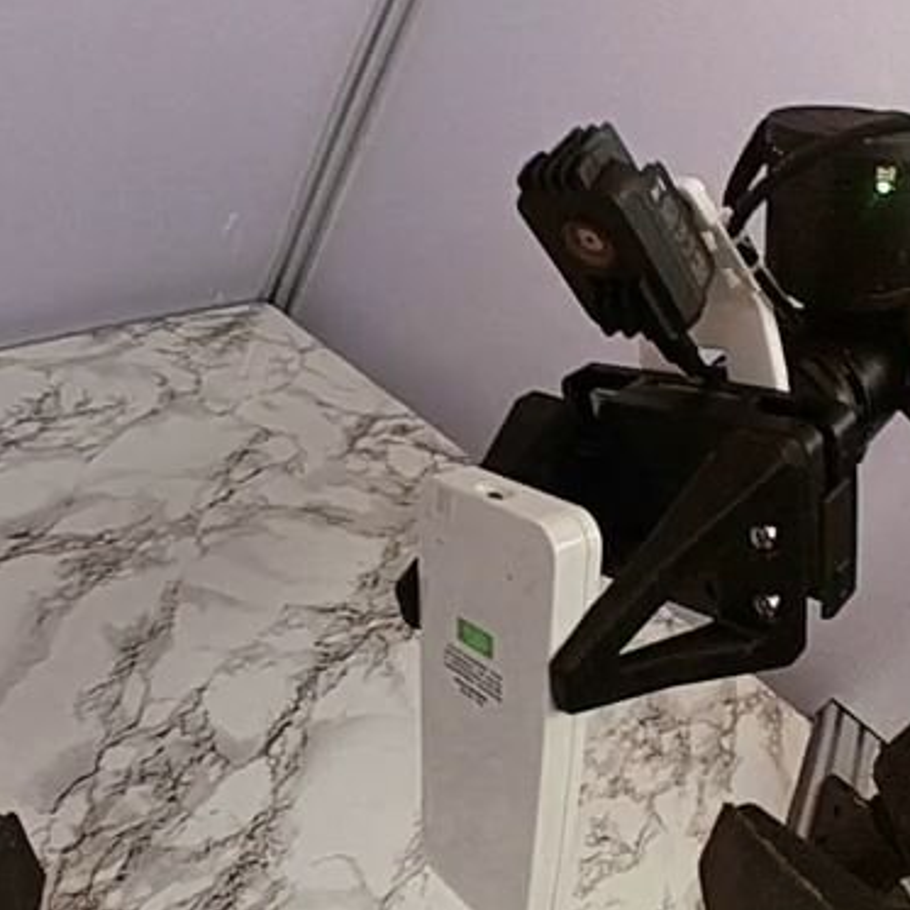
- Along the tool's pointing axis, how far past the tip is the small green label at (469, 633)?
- 10.2cm.
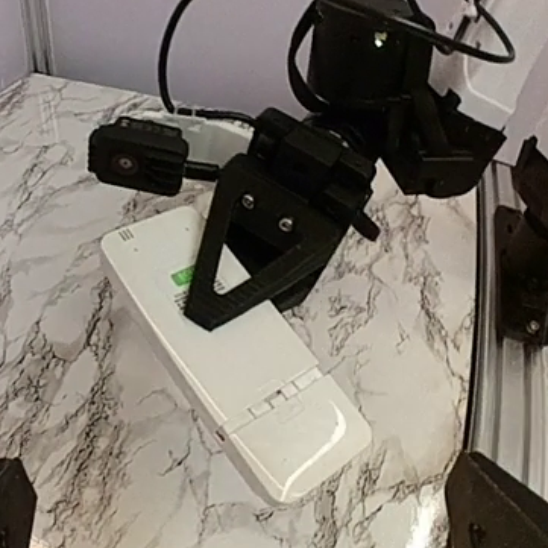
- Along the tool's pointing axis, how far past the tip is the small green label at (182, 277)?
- 13.3cm.
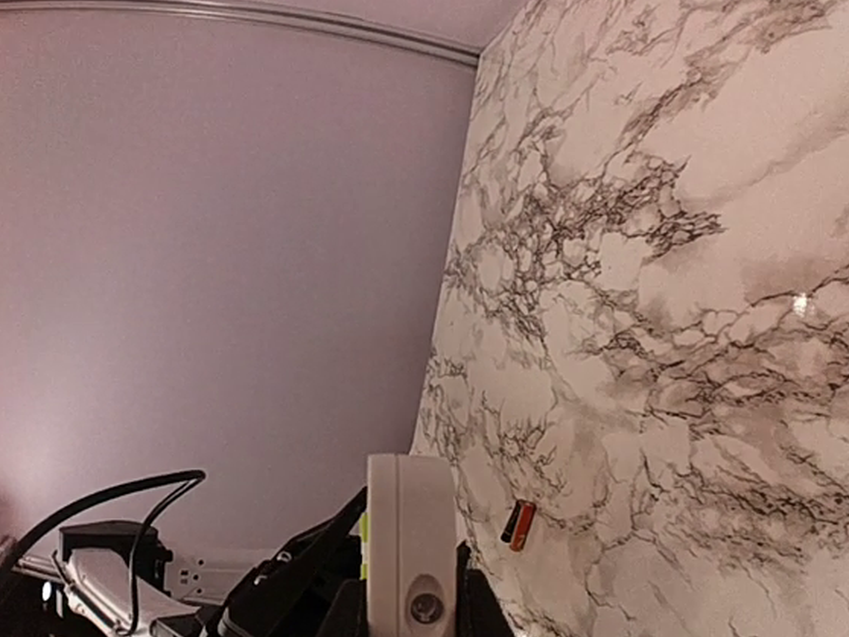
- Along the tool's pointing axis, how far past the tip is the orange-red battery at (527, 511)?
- 22.3cm.
